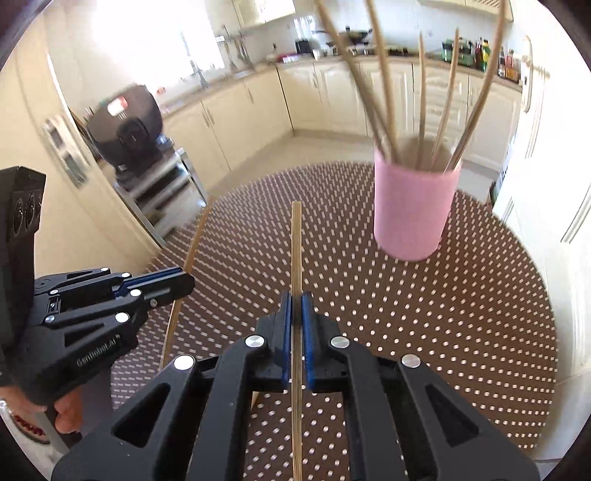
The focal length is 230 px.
Less than 60 cm from the camera: is that where the spot at (161,229) is? -> no
Which is the more faraway one, the spot at (412,303) or the spot at (221,76)? Tell me briefly. -> It's the spot at (221,76).
How far back from the lens is the spot at (330,410)? Round it. Tell me briefly. -> The spot at (330,410) sits about 14 cm away.
Next: the spot at (174,189) or the spot at (235,308), which is closer to the camera? Tell me briefly. -> The spot at (235,308) is the nearer one.
How far is the spot at (306,117) from me, looking through this camera? Round it. Tell me briefly. -> I'd say 188 cm.
How far off is the spot at (412,303) from the spot at (221,76)? Round it. Tell me briefly. -> 243 cm or so.
